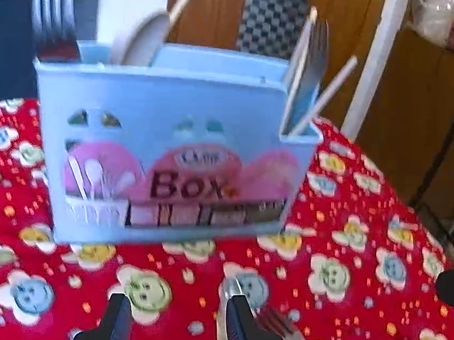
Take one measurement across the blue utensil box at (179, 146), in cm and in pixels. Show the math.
Physical size ≈ 14.4 cm
Edges: (177, 44), (182, 241)
Size in pixels = √((182 − 177)² + (241 − 44)²) = 197 px
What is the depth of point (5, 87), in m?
0.733
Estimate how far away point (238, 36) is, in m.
1.199
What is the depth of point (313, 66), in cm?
22.0
